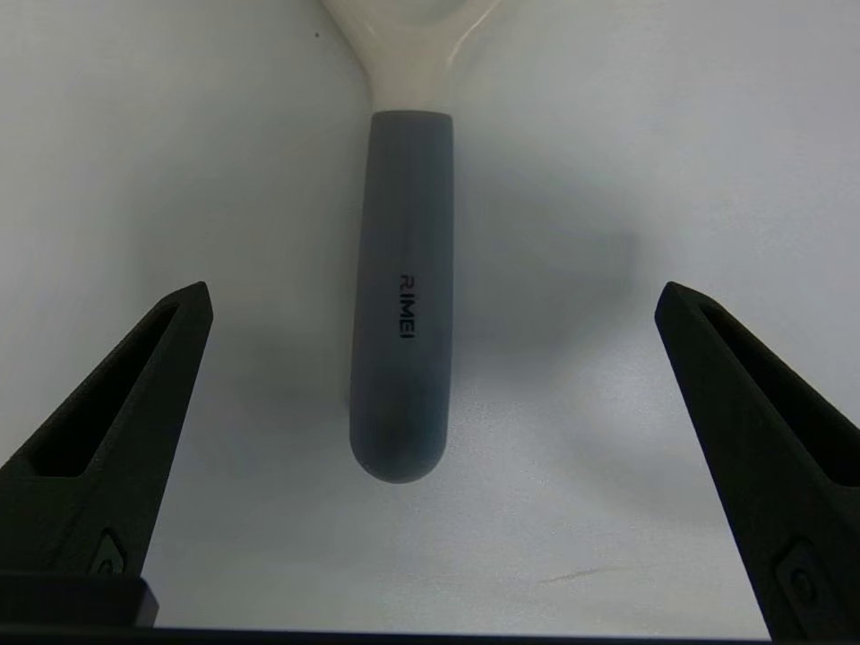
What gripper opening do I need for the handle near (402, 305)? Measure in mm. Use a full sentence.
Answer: A grasp on the handle near (402, 305) requires a jaw opening of about 20 mm.
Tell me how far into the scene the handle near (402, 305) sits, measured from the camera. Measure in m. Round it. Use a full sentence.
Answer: Seen from the camera, the handle near (402, 305) lies at a depth of 0.12 m.
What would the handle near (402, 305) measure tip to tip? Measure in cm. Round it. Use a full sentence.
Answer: Tip to tip, the handle near (402, 305) measures about 8 cm.
